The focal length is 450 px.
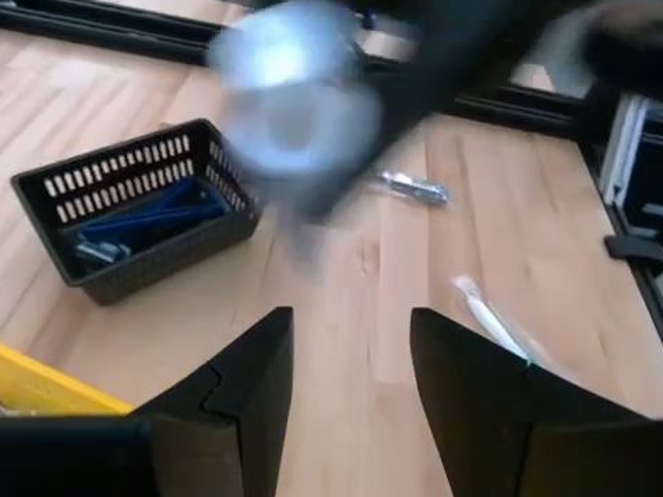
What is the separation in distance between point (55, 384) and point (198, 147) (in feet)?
0.75

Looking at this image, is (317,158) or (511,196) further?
(511,196)

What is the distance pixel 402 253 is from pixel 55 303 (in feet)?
0.89

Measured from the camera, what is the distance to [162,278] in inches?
12.89

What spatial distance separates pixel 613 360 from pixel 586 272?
3.50 inches

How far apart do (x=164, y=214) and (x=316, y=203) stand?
0.29 metres

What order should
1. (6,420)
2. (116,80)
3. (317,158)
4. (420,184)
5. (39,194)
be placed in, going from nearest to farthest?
1. (6,420)
2. (317,158)
3. (39,194)
4. (420,184)
5. (116,80)

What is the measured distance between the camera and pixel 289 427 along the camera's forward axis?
11.10 inches

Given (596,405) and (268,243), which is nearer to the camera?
(596,405)

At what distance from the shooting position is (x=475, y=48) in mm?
98

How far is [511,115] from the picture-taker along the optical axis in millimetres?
548

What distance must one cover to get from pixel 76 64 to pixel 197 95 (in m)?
0.14

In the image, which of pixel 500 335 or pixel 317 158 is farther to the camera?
pixel 500 335

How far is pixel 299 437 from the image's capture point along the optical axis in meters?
0.28

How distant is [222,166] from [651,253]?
0.41 m

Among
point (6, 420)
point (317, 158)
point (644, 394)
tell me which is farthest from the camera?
point (644, 394)

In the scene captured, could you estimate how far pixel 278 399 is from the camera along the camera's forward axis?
0.281 ft

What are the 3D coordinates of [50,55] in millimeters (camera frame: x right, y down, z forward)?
(-317, -218, 495)

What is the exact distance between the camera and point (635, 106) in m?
0.49

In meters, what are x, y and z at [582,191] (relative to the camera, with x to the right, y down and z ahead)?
(0.271, -0.061, 0.497)

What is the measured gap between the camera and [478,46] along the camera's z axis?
9.8 cm

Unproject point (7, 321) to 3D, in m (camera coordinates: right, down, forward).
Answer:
(-0.218, 0.049, 0.292)

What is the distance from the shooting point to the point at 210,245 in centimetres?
33.4
